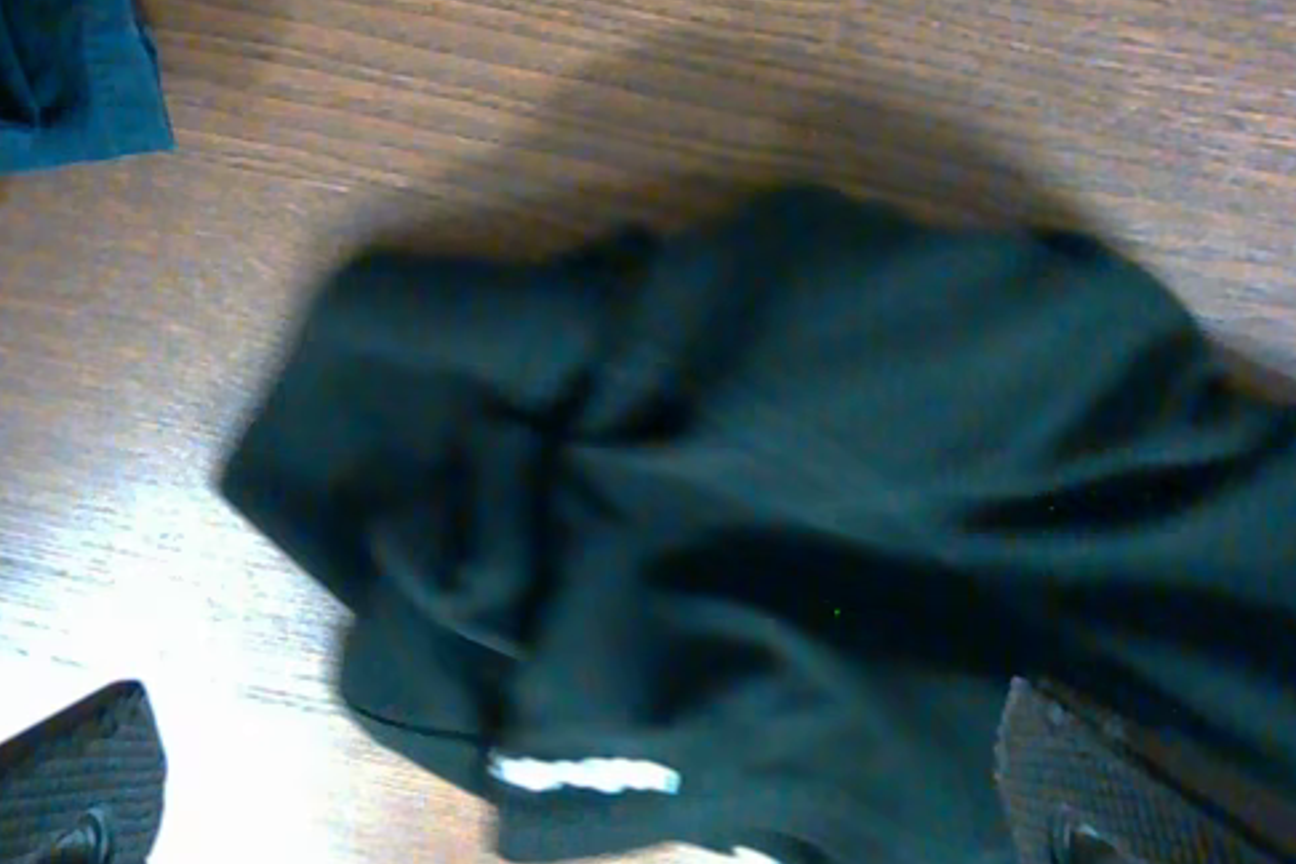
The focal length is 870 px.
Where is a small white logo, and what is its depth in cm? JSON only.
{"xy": [534, 774], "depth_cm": 25.1}
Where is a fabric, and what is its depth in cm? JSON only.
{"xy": [772, 473], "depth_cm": 21.3}
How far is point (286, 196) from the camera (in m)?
0.222
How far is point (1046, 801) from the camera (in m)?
0.086
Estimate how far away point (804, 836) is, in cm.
25.5
